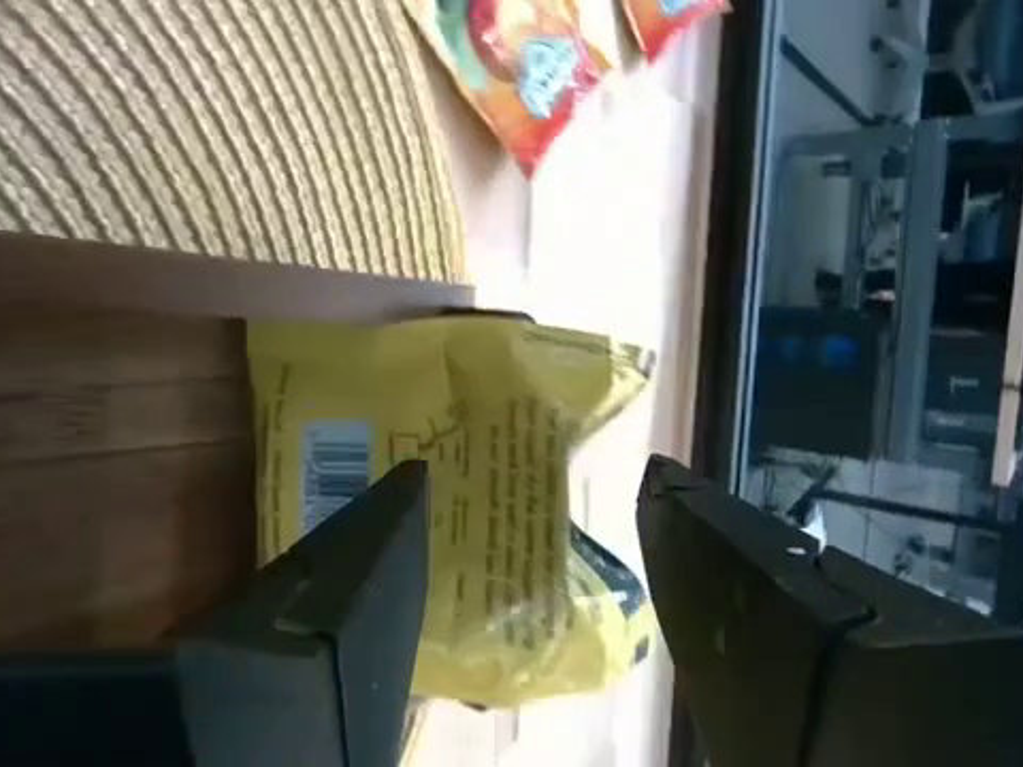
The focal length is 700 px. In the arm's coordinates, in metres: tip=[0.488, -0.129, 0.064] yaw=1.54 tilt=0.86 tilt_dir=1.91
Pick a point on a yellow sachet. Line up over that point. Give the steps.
Yellow sachet: at (467, 512)
Going straight down, the gripper lands at: (542, 496)
Offset right in the picture ≈ -0.006 m
Offset up in the picture ≈ -0.003 m
Picture right, in the arm's axes = (cos(yaw), sin(yaw)) = (cos(1.54), sin(1.54)) = (0.031, 1.000)
Picture up, in the arm's axes = (-sin(yaw), cos(yaw)) = (-1.000, 0.031)
Move = offset right × picture right + offset up × picture up = -0.006 × (0.031, 1.000) + (-0.003) × (-1.000, 0.031) = (0.003, -0.006) m
Target = tip + move = (0.488, -0.129) + (0.003, -0.006) = (0.491, -0.135) m
Distance to move = √(0.003² + (-0.006)²) = 0.007 m
Lined up before moving (within 0.02 m)? 0.007 < 0.02, so yes
